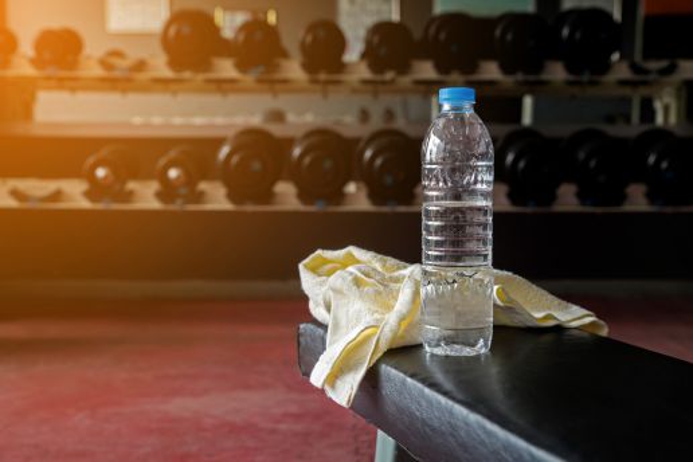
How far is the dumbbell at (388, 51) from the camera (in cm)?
435.9
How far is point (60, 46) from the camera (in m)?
4.38
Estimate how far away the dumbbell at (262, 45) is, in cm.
435.2
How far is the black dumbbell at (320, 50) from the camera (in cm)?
437.5
